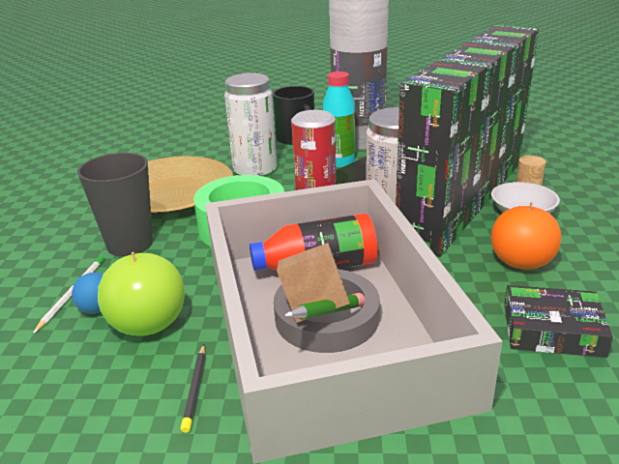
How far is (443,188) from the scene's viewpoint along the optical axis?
0.666 m

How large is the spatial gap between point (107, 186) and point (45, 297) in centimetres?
13.9

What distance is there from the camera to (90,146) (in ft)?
3.435

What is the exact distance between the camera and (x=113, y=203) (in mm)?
692

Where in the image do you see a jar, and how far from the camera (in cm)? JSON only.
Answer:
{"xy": [250, 124], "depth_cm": 86.5}

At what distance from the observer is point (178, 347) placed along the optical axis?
0.593 metres

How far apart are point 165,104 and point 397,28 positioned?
0.785 metres

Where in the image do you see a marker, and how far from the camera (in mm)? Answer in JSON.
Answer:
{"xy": [325, 307], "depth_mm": 551}

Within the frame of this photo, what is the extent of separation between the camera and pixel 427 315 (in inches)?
23.15

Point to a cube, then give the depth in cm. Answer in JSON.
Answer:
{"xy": [311, 277], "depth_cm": 55.9}

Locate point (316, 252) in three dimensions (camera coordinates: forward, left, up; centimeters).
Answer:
(57.4, -0.7, -1.9)

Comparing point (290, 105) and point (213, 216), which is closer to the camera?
point (213, 216)

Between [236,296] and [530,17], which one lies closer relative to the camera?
[236,296]

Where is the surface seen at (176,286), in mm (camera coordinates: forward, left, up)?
(591, 128, -53)

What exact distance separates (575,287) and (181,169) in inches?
22.41

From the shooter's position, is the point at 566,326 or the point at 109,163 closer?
the point at 566,326

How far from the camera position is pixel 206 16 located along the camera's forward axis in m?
1.950

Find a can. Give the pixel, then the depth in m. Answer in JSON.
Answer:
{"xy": [313, 149], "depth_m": 0.740}

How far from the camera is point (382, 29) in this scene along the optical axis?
2.983 ft

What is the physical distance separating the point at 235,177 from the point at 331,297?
30.1 centimetres

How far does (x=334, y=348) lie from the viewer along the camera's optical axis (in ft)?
1.877
